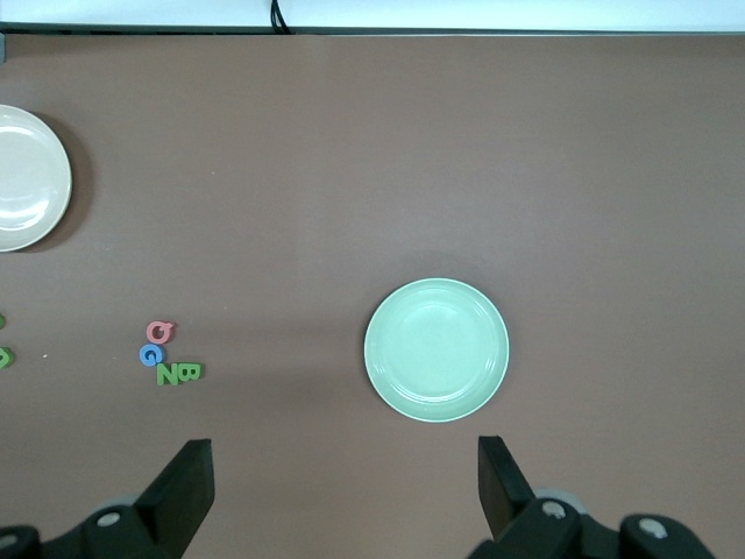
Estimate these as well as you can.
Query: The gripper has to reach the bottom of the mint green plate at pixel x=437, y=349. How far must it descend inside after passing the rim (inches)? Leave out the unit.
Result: 0.7
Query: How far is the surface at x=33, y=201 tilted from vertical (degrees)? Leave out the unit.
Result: 89
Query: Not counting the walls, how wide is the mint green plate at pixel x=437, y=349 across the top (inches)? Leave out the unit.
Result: 7.3
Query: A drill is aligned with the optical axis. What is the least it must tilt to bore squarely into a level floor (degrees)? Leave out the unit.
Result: 1
